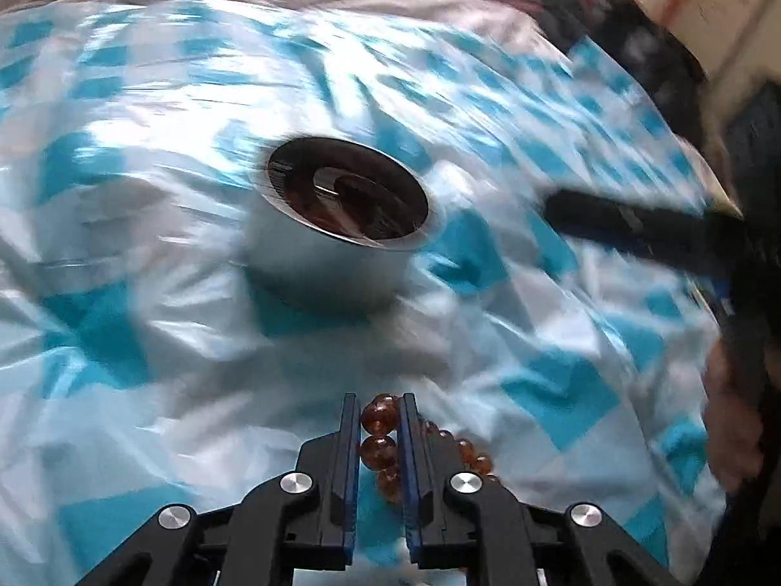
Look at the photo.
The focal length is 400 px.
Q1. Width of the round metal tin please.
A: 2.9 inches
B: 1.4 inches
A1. A

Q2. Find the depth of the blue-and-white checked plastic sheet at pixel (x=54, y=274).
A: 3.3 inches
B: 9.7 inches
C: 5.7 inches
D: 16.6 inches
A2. C

